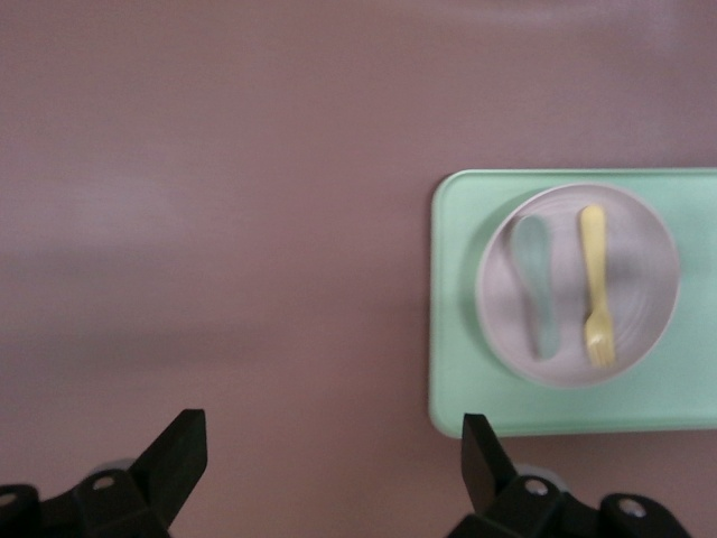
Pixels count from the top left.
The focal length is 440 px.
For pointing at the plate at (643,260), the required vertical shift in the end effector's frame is up.
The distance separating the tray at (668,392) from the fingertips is 0.437 m.
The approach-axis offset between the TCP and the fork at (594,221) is 0.258 m.
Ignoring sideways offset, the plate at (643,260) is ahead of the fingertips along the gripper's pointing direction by 0.262 m.
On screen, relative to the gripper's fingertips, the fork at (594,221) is higher.
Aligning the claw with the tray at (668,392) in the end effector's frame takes 0.328 m right and 0.086 m down.
